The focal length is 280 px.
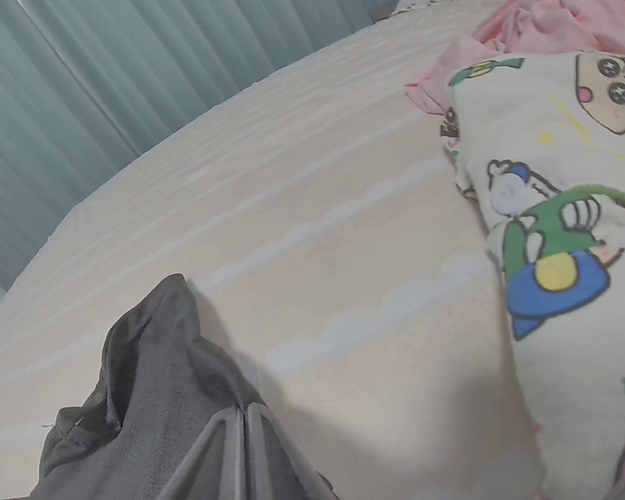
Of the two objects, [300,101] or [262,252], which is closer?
[262,252]

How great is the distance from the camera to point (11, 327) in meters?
0.30

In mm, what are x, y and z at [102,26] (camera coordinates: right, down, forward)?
(-828, -1012, 789)

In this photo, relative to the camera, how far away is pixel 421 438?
0.263ft

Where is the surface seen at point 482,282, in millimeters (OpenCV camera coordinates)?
(71, 12, 111)

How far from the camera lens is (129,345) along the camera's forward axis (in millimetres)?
136

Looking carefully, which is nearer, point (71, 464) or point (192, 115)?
point (71, 464)

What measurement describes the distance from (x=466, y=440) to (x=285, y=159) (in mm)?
254

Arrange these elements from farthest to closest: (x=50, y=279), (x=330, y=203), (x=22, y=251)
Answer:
(x=22, y=251) > (x=50, y=279) > (x=330, y=203)

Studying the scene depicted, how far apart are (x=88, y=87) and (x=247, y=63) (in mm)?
753

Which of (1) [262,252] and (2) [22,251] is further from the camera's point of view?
(2) [22,251]

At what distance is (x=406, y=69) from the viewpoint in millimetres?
335

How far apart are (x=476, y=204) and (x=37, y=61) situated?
5.549 feet

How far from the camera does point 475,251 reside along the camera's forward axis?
123mm

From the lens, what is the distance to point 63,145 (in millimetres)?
1028

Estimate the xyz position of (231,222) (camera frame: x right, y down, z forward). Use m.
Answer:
(-0.065, -0.023, 0.222)

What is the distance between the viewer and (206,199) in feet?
0.92

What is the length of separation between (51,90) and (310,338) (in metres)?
1.63

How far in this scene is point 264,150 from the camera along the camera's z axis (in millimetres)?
313

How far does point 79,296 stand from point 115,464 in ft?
0.84

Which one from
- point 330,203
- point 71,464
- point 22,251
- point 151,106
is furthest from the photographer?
point 22,251

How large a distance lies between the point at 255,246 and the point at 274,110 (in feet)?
1.14

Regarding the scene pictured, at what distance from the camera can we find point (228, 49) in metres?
1.05
